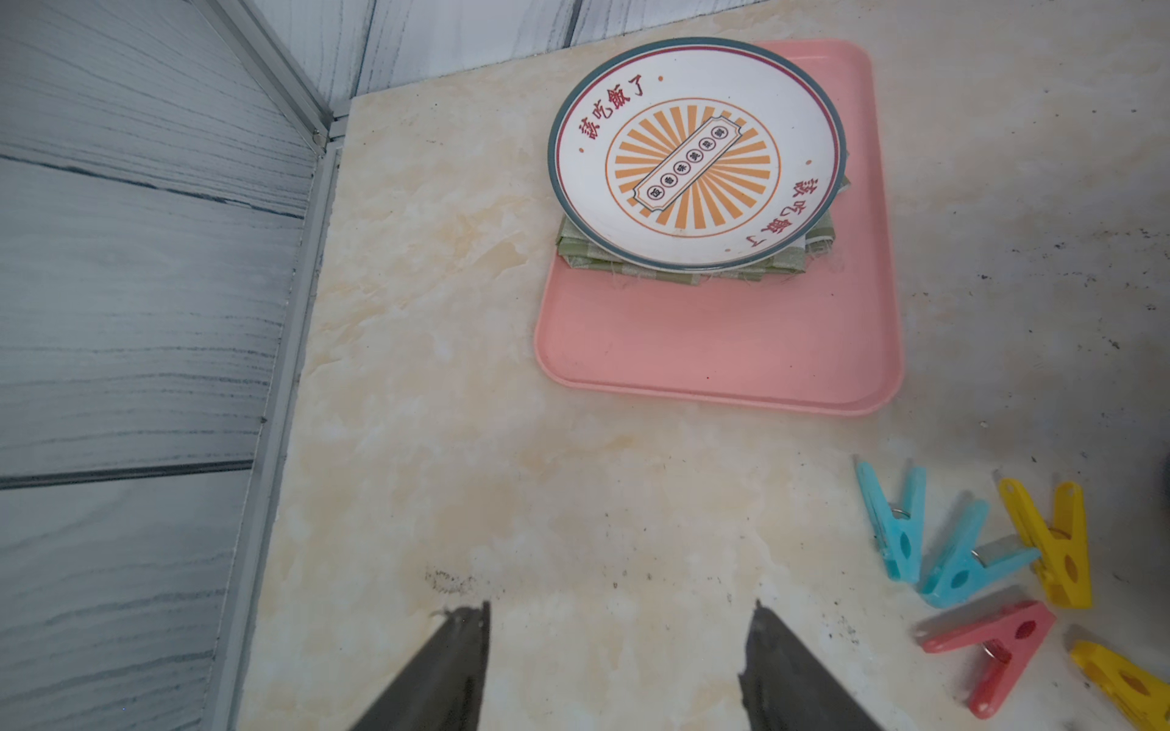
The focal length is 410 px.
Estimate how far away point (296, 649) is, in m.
0.225
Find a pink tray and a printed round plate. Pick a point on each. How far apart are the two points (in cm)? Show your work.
Pink tray: at (798, 343), depth ≈ 25.0 cm
Printed round plate: at (696, 141), depth ≈ 29.8 cm
Gap in the image plane ≈ 15.1 cm
Depth gap = 29.8 - 25.0 = 4.8 cm
Total distance = sqrt(gap in the image plane^2 + depth gap^2) = sqrt(15.1^2 + 4.8^2) = 15.8 cm
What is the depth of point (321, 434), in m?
0.273
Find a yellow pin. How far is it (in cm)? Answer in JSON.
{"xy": [1062, 567], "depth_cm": 18.6}
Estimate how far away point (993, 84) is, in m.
0.305
